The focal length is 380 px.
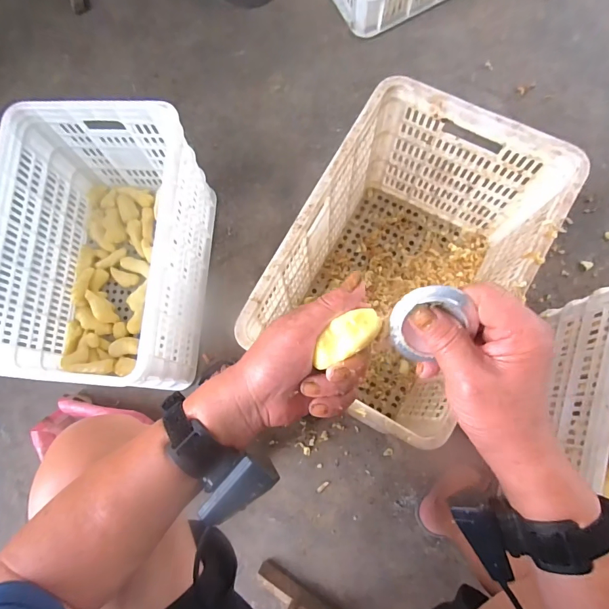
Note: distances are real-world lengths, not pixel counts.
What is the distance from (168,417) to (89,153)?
0.733m

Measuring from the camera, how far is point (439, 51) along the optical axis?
103.0cm

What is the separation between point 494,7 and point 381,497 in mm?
1171

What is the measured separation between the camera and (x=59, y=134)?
75.7cm

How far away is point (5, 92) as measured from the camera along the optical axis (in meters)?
1.043

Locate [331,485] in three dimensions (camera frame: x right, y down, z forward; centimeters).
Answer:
(5.6, 39.1, 78.5)

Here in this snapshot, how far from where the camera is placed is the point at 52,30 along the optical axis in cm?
108.8

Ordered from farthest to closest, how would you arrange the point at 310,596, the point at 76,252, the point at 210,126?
1. the point at 210,126
2. the point at 76,252
3. the point at 310,596

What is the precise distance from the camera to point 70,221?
85.4 cm

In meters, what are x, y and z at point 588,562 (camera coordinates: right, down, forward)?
(0.184, 0.169, 0.245)

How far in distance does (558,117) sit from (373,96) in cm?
56.2

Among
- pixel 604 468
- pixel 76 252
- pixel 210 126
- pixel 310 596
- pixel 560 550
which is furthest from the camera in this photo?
pixel 210 126

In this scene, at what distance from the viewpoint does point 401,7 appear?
3.289 ft

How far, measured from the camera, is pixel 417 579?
2.439ft

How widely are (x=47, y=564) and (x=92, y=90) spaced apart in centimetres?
113.8

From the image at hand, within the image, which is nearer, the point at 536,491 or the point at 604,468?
the point at 536,491

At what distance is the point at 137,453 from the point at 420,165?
0.739 m

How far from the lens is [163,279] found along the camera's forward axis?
697mm

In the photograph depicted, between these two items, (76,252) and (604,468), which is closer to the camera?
(604,468)

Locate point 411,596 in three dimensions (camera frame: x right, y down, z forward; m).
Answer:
(0.219, 0.604, 0.740)

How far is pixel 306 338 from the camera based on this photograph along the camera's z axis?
298mm

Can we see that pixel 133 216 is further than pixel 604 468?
Yes

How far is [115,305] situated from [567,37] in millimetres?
1215
